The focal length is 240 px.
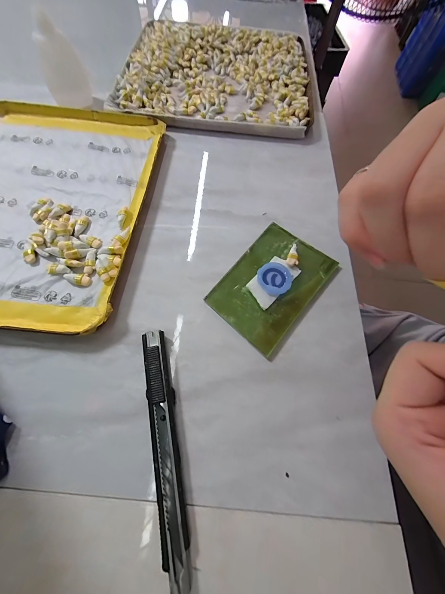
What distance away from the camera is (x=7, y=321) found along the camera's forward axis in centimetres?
17.1

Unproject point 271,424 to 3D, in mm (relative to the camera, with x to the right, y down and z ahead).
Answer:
(32, 81, 163)

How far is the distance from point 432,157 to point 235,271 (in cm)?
13.7

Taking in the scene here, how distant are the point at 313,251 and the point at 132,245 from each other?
16.0 centimetres

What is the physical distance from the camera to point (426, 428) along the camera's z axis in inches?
4.35

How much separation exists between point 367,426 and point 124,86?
0.409 m

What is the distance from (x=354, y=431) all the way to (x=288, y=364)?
5.7 cm

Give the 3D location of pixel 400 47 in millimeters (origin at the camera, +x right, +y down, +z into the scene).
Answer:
(1210, -1699, 1615)

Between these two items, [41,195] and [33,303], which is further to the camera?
[41,195]

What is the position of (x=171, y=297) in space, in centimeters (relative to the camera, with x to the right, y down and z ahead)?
(-4.1, -0.1, 19.5)

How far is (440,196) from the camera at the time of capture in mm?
76

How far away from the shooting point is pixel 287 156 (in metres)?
0.269

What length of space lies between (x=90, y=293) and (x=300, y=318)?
0.540 feet

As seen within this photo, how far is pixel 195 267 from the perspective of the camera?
0.206 m

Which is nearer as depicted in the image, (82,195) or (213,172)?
(82,195)

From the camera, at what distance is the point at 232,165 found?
0.851ft

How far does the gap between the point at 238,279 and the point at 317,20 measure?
190.4 centimetres

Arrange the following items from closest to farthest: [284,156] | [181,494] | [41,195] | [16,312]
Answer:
[181,494]
[16,312]
[41,195]
[284,156]

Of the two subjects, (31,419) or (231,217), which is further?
(231,217)

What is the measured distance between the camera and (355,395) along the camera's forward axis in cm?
17.6

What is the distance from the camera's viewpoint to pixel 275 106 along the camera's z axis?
29.7 centimetres

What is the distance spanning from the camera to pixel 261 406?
167 mm

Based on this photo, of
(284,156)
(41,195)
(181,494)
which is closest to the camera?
(181,494)
